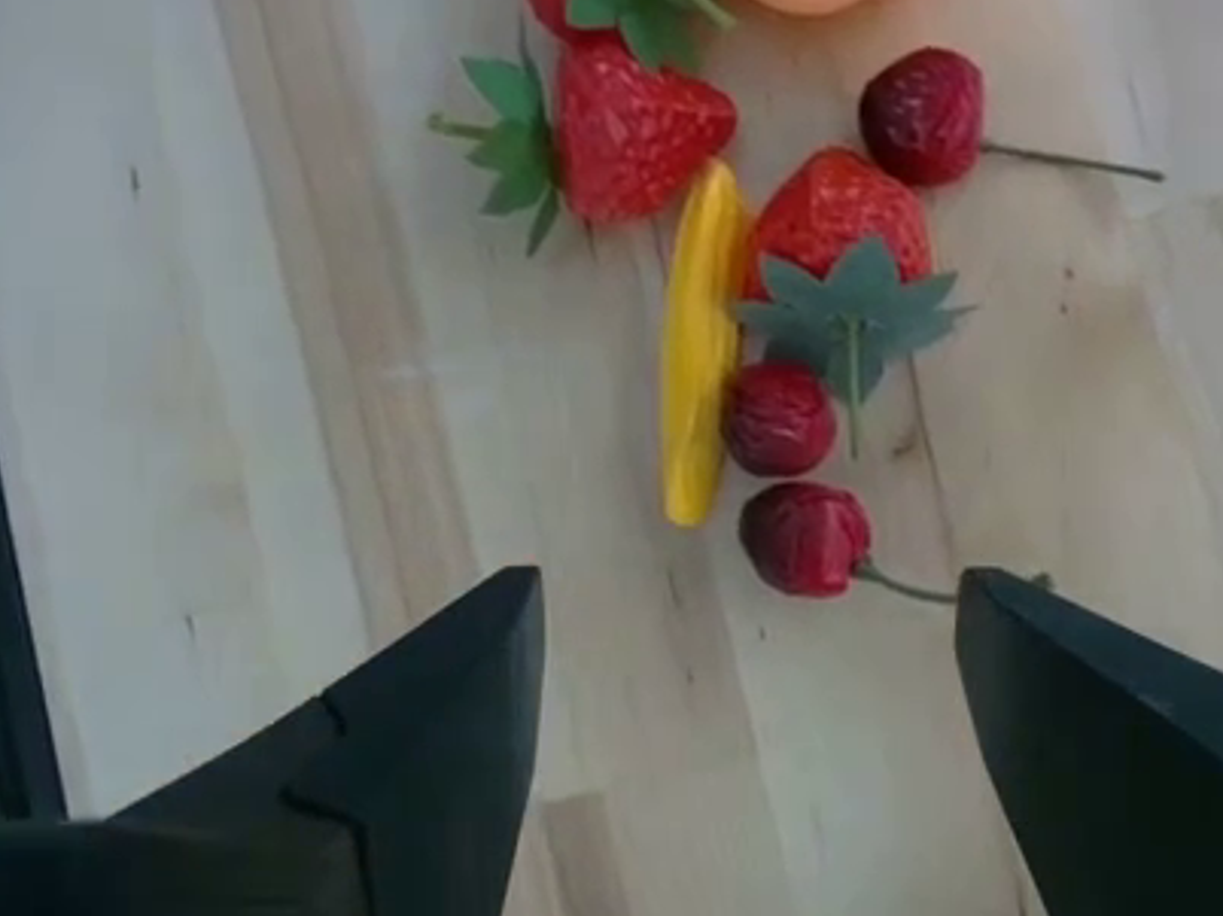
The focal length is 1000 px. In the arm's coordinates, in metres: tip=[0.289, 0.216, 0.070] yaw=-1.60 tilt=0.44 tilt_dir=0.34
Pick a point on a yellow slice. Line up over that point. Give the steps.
Yellow slice: pixel (710, 241)
Going straight down, the gripper lands at: (806, 566)
Offset right in the picture ≈ -0.018 m
Offset up in the picture ≈ 0.058 m
Picture right, in the arm's axes = (cos(yaw), sin(yaw)) = (cos(-1.60), sin(-1.60)) = (-0.029, -1.000)
Picture up, in the arm's axes = (-sin(yaw), cos(yaw)) = (1.000, -0.029)
Move = offset right * picture right + offset up * picture up = -0.018 * (-0.029, -1.000) + 0.058 * (1.000, -0.029) = (0.059, 0.016) m
Target = tip + move = (0.289, 0.216) + (0.059, 0.016) = (0.348, 0.232) m
Length of the move = sqrt(0.059^2 + 0.016^2) = 0.061 m
Lined up before the move (within 0.02 m)? 0.061 >= 0.02, so no
